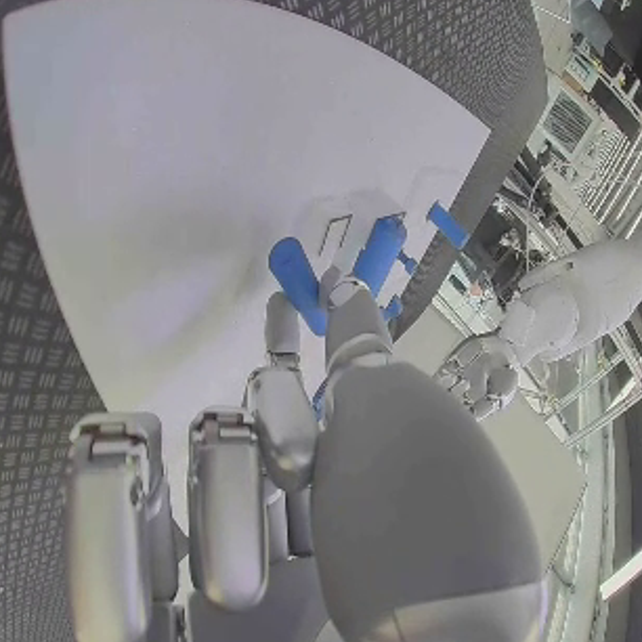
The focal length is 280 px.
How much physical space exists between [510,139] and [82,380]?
571 millimetres

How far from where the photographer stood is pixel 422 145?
18.9 centimetres

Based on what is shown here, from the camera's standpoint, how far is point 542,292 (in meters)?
0.33

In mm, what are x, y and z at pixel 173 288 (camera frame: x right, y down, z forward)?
(-58, -12, 104)

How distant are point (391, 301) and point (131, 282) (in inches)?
12.43

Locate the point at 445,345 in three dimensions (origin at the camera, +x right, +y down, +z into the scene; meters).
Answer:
(0.562, 0.074, 1.202)

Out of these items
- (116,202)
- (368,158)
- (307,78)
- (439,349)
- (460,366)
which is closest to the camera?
(116,202)

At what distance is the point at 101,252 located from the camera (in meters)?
0.07

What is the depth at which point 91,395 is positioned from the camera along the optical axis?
96 mm

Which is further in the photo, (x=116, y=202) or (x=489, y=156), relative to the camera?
(x=489, y=156)

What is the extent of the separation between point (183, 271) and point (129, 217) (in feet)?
0.10

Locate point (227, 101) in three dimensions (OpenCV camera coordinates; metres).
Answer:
(-0.030, -0.057, 0.081)

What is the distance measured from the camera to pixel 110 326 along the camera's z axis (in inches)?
3.49

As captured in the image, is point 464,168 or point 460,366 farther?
point 460,366

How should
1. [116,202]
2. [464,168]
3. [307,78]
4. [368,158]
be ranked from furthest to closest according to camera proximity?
[464,168] → [368,158] → [307,78] → [116,202]

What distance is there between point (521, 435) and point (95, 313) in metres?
1.50

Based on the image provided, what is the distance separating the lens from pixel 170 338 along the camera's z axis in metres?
0.12

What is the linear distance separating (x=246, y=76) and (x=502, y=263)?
1.98m

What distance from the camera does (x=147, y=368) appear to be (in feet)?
0.38

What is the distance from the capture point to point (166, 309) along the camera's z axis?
107 mm

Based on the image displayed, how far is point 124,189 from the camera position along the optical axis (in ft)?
0.23

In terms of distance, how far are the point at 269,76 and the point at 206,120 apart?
0.98 inches

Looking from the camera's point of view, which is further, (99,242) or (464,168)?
(464,168)
